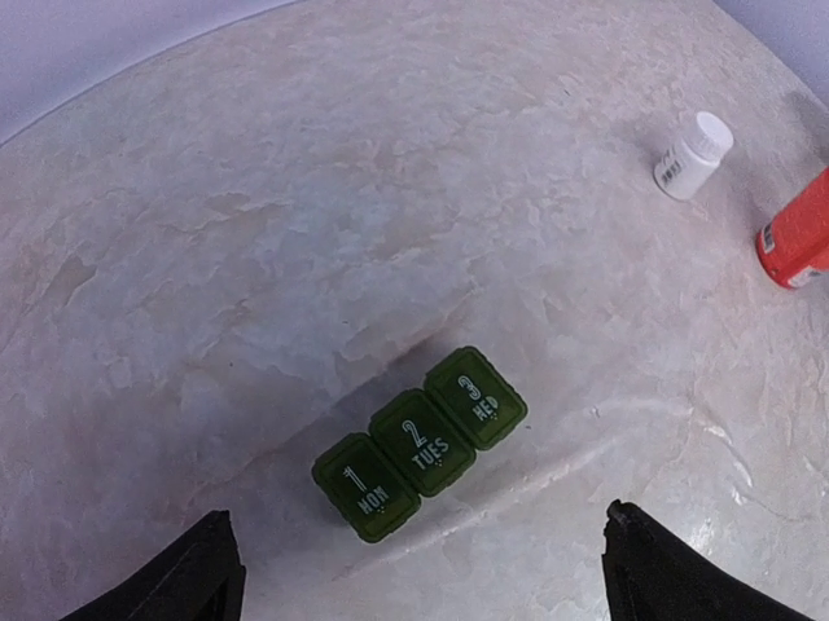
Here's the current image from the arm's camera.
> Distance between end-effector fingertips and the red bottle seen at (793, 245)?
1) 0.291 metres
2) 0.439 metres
1
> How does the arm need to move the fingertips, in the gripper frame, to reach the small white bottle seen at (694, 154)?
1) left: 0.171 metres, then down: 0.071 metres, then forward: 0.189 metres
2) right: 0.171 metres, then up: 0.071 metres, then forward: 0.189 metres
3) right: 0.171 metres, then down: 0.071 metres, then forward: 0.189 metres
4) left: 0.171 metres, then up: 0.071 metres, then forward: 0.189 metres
2
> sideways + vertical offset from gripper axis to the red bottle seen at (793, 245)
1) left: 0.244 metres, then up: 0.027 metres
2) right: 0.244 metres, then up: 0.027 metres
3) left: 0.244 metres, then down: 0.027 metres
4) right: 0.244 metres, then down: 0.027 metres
2
